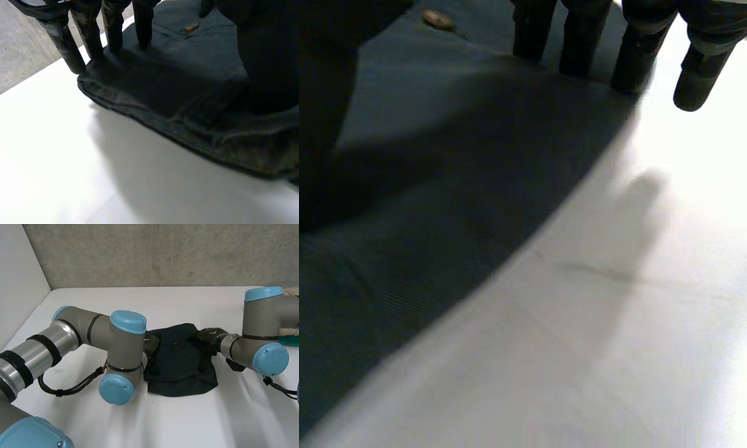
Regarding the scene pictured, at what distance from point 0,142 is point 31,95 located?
0.493ft

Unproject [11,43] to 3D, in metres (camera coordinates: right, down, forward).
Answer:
(-0.369, -0.187, 0.484)

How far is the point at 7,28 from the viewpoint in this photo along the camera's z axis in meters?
0.471

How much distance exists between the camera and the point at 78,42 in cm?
57.6

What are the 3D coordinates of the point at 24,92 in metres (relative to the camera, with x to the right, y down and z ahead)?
(-0.284, -0.048, 0.410)

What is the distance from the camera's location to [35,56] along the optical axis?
1.715 ft

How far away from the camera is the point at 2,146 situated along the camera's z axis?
23.2 cm

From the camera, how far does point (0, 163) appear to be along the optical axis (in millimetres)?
211

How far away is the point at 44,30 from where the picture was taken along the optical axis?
20.32 inches

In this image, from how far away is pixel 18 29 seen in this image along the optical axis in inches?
18.98

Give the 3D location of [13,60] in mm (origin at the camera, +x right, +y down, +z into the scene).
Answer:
(-373, -147, 498)

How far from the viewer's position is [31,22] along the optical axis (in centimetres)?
49.4

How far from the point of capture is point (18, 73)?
0.514 metres
